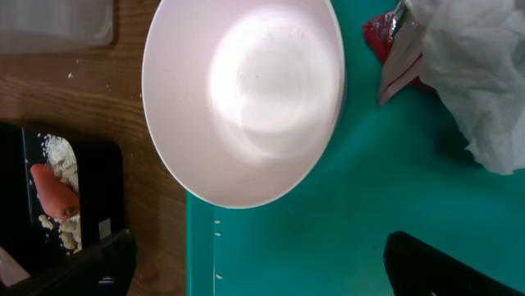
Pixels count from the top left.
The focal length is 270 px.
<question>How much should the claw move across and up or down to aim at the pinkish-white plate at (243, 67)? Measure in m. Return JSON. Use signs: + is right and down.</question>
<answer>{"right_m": -0.011, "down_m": -0.047}</answer>
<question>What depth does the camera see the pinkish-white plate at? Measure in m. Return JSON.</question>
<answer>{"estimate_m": 0.171}</answer>
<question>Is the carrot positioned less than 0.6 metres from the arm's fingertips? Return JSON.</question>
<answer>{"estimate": true}</answer>
